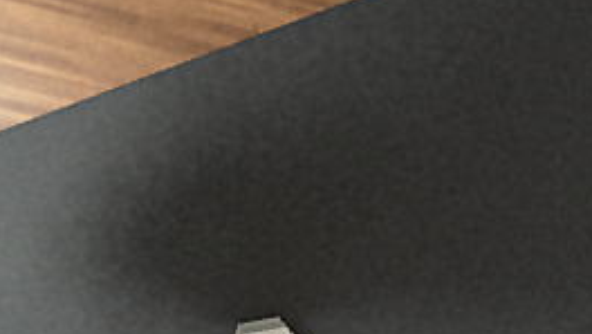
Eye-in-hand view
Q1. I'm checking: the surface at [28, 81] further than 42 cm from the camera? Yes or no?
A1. No

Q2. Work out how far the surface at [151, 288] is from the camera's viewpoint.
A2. 21.6 cm

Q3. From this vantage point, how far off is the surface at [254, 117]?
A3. 21.6 cm

